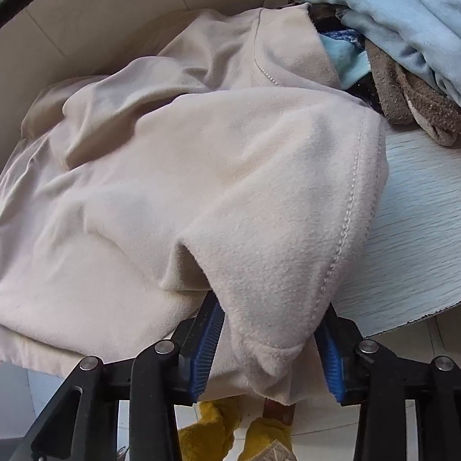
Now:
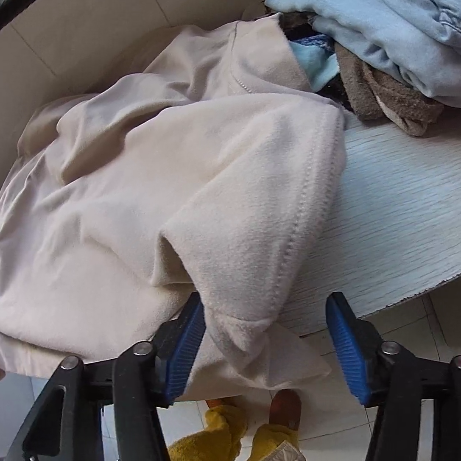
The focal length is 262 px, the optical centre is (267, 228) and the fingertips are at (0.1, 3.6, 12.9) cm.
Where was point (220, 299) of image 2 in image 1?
[253, 325]
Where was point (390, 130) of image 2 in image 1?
[419, 137]
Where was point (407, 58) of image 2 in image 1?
[445, 65]
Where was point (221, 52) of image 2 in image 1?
[243, 39]
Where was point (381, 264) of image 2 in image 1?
[406, 279]
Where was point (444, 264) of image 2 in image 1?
out of view
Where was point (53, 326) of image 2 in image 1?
[53, 320]
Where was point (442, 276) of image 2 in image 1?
out of view
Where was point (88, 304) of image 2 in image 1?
[91, 299]
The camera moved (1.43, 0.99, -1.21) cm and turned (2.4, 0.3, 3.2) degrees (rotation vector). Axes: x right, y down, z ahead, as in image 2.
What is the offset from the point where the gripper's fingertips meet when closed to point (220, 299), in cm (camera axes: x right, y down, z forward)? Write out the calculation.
In image 1: (253, 325)
Lens distortion: small
With the camera's turn undone = (253, 325) rotated by (-2.4, -0.3, -3.2) degrees = (257, 338)
Disparity in y = 338 − 299 = 39 px
Pixels from centre = 338 − 228 = 110 px
Depth = (focal length × move down − pixels from centre × move ahead) ÷ disparity = (262 × 0.99 − 110 × (-1.21)) ÷ 39 = (259.38 − (-133.1)) ÷ 39 = 392.48 ÷ 39 = 10.1 cm
Right of the camera = (x − centre x) × depth ÷ focal length = (220 − 267) × 10.1 ÷ 262 = -1.8 cm
Down from the camera = (y − centre y) × depth ÷ focal length = (299 − 228) × 10.1 ÷ 262 = 2.7 cm
From the fingertips = (right, down, depth) − fingertips = (-1.8, 2.7, 10.1) − (0.1, 3.6, 12.9) = (-1.9, -0.9, -2.8) cm
Would the fingertips close on that exact spot? maybe
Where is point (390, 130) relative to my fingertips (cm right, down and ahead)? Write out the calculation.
In image 1: (419, 137)
Lens distortion: too large to triangulate
Estimated depth ≈ 19.3 cm
Right of the camera ≈ 10.4 cm
Down from the camera ≈ -8.3 cm
From the fingertips = (right, down, depth) − fingertips = (10.4, -8.3, 19.3) − (0.1, 3.6, 12.9) = (10.3, -11.9, 6.4) cm
Would the fingertips close on that exact spot? no
